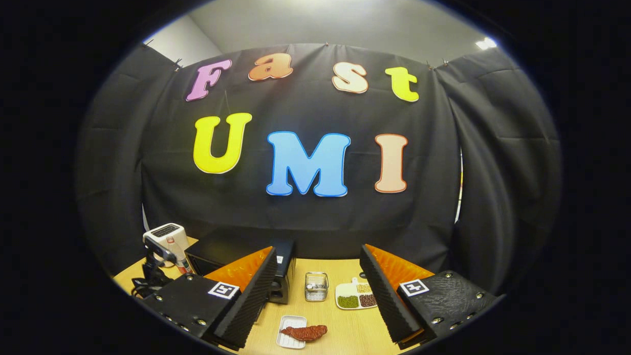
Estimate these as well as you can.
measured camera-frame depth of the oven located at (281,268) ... 36.8 cm.
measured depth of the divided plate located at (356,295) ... 39.7 cm.
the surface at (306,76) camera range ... 62.5 cm.
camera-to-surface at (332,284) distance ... 48.0 cm.
